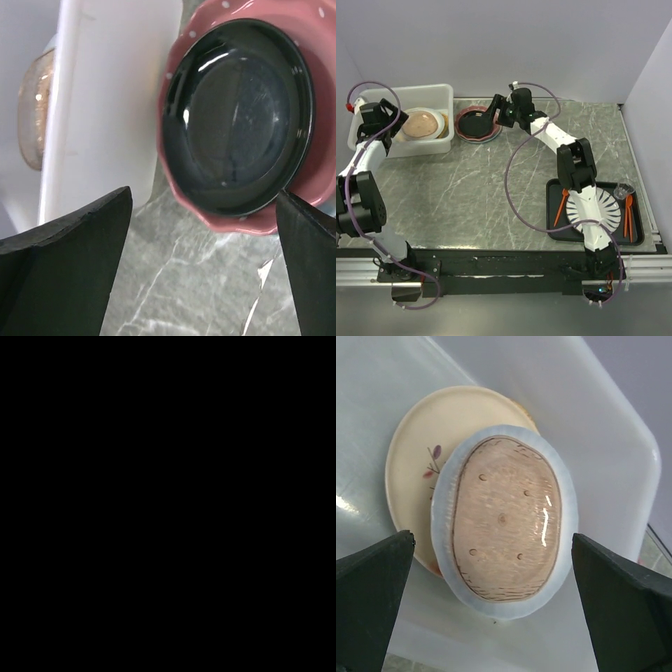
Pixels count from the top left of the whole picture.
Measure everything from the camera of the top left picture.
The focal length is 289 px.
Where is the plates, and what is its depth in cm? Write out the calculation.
Position in the image: (239, 116)
Edges: (238, 20), (238, 216)
Size in the image = 216 - 20 = 196 px
Physical size ≈ 14.6 cm
Depth = focal length · physical size / size in the image = 289 · 14.6 / 196 = 21.5 cm
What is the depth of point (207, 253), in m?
0.282
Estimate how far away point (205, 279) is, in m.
0.283
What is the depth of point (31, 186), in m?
0.364
